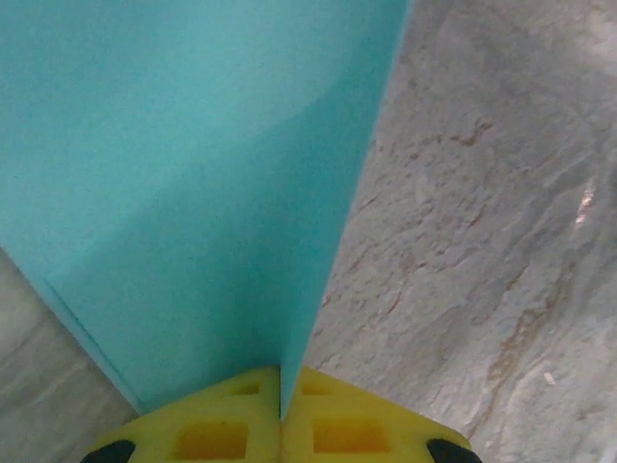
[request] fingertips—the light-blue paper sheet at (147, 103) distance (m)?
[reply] 0.06 metres
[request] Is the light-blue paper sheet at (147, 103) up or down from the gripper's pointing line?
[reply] up
